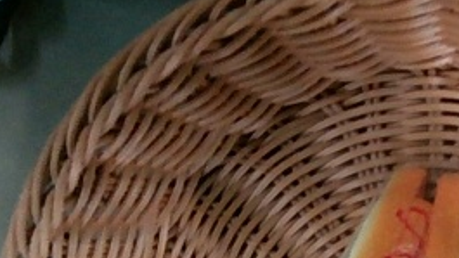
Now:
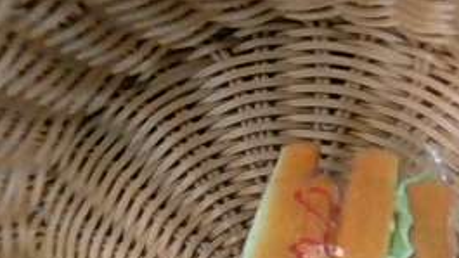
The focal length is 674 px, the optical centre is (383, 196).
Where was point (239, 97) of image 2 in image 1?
[354, 149]
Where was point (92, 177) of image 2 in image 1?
[214, 233]
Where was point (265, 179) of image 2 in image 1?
hidden
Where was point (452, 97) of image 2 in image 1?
out of view
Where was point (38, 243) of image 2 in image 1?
out of view
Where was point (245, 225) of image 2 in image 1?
out of view
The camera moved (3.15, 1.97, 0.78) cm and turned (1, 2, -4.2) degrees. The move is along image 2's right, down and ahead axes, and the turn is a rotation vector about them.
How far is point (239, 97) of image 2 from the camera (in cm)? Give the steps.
Match in image 1: (354, 149)
Lens distortion: small
Without the rotation = (354, 149) rotated by (-1, -2, 4.2) degrees = (334, 158)
Parallax in x = 334 - 239 = 95 px
Pixels from centre = 334 - 383 = -49 px
Depth = (focal length × move right - pixels from centre × move ahead) / parallax = (674 × 3.15 - (-49) × 0.78) / 95 = (2123.1 - (-38.22)) / 95 = 2161.32 / 95 = 22.8 cm
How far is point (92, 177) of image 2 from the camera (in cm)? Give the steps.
Match in image 1: (214, 233)
Lens distortion: small
Without the rotation = (214, 233) rotated by (-1, -2, 4.2) degrees = (186, 232)
Parallax in x = 186 - 92 = 94 px
Pixels from centre = 186 - 383 = -197 px
Depth = (focal length × move right - pixels from centre × move ahead) / parallax = (674 × 3.15 - (-197) × 0.78) / 94 = (2123.1 - (-153.66)) / 94 = 2276.76 / 94 = 24.2 cm
